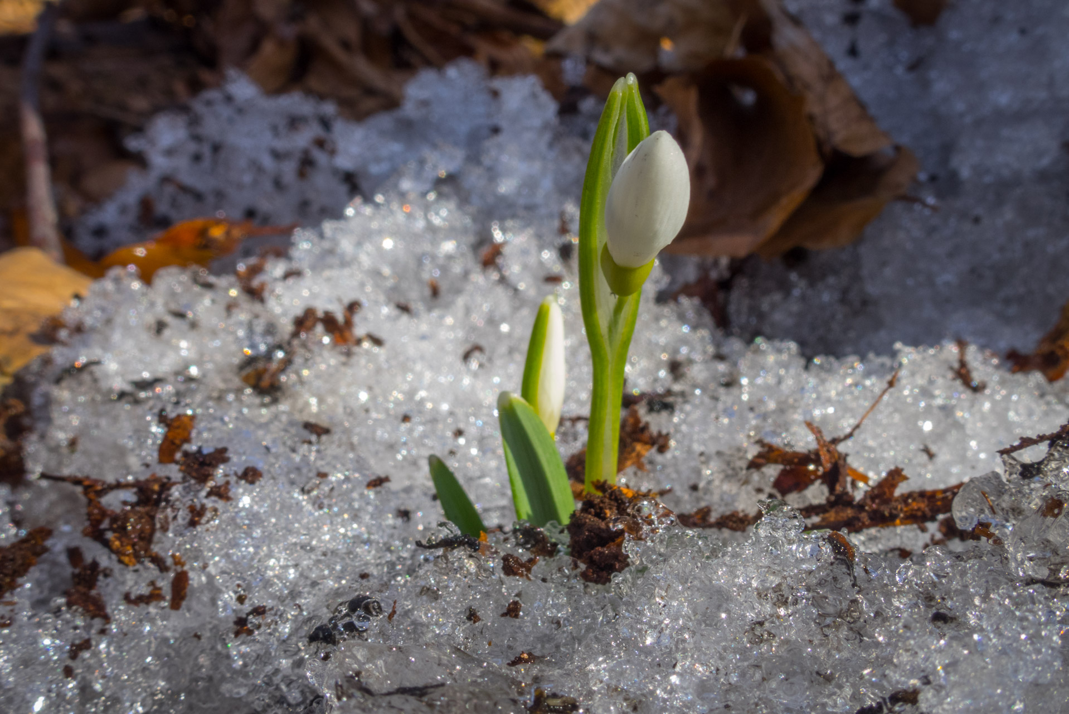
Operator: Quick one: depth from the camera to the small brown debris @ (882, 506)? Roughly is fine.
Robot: 5 in
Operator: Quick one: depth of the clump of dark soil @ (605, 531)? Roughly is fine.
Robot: 4 in
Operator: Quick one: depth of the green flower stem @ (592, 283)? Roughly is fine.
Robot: 4 in
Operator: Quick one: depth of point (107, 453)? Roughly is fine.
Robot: 6 in
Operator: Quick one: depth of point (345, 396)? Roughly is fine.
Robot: 6 in
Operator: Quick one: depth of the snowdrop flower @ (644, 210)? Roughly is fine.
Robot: 4 in
